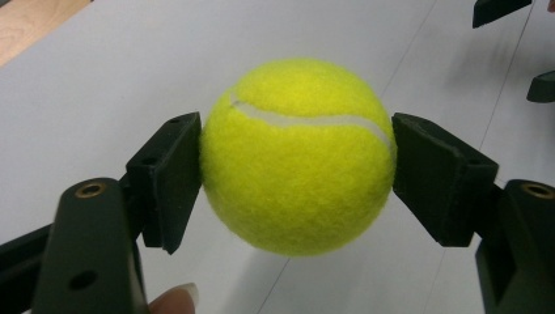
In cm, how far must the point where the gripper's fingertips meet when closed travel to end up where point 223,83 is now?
16.7

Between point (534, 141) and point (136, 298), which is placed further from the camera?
point (534, 141)

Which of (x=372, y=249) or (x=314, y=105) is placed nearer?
(x=314, y=105)

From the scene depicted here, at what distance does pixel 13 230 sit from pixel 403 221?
0.890 feet

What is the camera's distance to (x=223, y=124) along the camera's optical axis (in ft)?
0.238

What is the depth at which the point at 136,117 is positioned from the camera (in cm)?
23.3

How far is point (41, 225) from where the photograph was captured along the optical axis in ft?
0.631

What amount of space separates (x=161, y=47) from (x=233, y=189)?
245mm

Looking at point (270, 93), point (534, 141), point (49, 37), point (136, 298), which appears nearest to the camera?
point (136, 298)

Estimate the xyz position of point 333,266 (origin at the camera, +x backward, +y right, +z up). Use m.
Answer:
(-0.193, 0.038, -0.074)

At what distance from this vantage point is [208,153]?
0.080m

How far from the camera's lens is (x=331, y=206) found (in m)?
0.070

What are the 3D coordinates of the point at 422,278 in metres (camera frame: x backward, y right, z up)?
(-0.193, 0.099, -0.083)

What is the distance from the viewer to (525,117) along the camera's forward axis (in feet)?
0.842

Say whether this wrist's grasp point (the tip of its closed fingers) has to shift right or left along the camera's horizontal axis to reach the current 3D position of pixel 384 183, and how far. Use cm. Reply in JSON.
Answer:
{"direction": "right", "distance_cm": 2.4}

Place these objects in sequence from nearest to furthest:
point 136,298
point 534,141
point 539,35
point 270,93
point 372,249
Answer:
point 136,298 < point 270,93 < point 372,249 < point 534,141 < point 539,35

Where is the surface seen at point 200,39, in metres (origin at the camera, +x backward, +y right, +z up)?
(-0.275, -0.074, 0.114)

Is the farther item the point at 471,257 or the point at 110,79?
the point at 110,79

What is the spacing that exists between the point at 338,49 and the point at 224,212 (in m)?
0.246

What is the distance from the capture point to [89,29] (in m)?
0.274

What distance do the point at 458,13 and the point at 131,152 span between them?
366 millimetres

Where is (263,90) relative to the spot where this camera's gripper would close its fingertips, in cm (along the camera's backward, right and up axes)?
(3.7, -0.8, 1.2)

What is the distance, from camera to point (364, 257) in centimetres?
19.7

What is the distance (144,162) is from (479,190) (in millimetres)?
86

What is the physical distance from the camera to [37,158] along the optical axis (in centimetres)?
21.3

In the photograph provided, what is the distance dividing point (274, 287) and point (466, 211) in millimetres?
141

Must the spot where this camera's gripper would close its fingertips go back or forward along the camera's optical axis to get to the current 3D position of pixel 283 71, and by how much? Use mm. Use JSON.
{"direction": "back", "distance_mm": 34}
